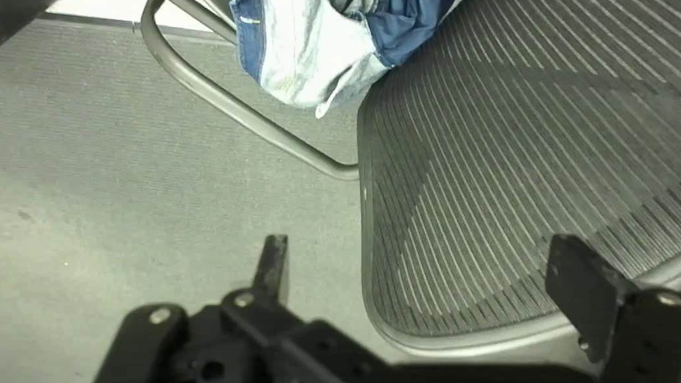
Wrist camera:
the point at <498, 159> depth estimate ... 49 centimeters.
the point at <58, 17> z-depth ... 132 centimeters.
estimated depth of the point at <476, 330> ... 46 centimeters.
the point at <310, 291> distance from viewpoint ... 194 centimeters.
the point at <21, 279> observed depth ... 211 centimeters.
est. distance the point at <58, 17> to the point at <476, 330> ... 141 centimeters.
